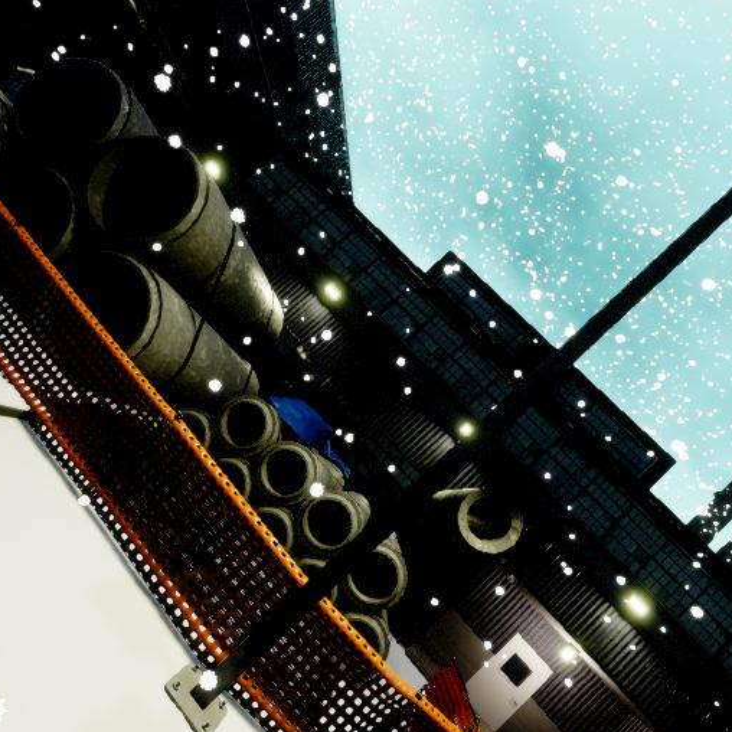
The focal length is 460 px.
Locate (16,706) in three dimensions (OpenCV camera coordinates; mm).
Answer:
(-1907, 1861, 2321)

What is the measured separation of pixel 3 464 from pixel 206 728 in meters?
2.78

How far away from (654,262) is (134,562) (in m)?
5.58

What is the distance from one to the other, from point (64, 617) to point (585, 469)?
13.0 meters

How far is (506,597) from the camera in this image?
544 inches

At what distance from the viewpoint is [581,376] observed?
1668cm

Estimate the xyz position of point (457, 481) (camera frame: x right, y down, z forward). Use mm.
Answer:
(2587, 3326, 12906)

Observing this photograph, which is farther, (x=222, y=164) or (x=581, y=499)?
(x=222, y=164)

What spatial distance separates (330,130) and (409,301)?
714 inches

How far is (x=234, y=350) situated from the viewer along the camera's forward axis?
10.8 metres

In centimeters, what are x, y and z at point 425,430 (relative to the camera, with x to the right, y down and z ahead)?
(173, 191, 1334)

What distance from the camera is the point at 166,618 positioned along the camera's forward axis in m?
4.08

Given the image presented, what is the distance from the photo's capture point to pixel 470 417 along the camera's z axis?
13.4m

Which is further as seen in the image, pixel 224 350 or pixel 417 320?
pixel 417 320

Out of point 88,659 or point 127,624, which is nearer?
point 88,659

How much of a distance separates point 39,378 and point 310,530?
15.2ft

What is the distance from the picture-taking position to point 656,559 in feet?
40.4

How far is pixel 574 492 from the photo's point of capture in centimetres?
1287

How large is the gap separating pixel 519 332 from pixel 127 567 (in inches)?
618

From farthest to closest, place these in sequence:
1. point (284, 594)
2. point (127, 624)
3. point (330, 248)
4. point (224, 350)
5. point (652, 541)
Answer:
point (330, 248) → point (652, 541) → point (224, 350) → point (284, 594) → point (127, 624)

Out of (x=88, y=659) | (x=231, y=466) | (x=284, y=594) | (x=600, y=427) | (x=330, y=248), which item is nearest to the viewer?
(x=88, y=659)

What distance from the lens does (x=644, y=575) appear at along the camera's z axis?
1220 cm

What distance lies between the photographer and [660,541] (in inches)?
490
